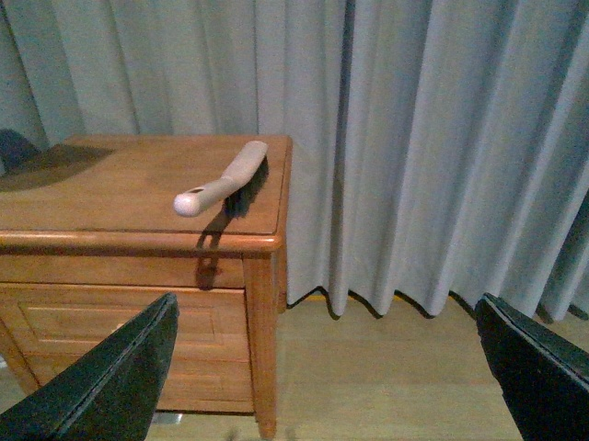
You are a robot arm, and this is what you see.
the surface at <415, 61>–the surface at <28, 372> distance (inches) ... 34
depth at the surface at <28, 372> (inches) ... 24
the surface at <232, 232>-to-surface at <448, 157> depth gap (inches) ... 15
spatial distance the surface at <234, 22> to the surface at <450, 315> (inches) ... 35
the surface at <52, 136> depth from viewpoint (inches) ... 31
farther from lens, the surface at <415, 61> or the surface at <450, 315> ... surface at <450, 315>
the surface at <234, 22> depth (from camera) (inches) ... 27
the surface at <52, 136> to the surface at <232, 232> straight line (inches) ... 24
